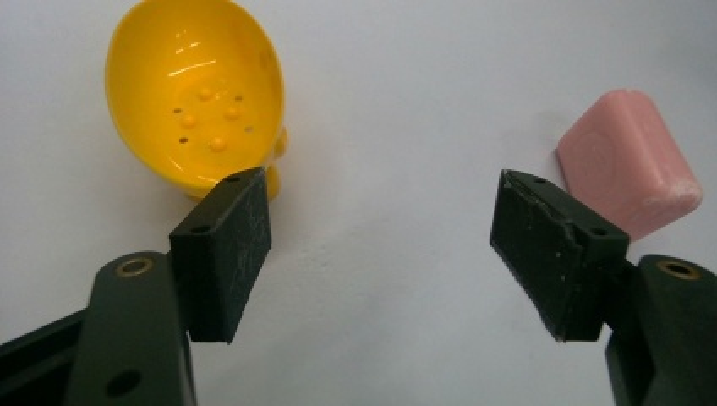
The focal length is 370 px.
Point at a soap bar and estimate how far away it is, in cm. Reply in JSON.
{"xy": [631, 166], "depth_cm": 18.0}
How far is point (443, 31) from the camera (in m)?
0.303
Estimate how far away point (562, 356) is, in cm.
17.4
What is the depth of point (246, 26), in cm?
19.1
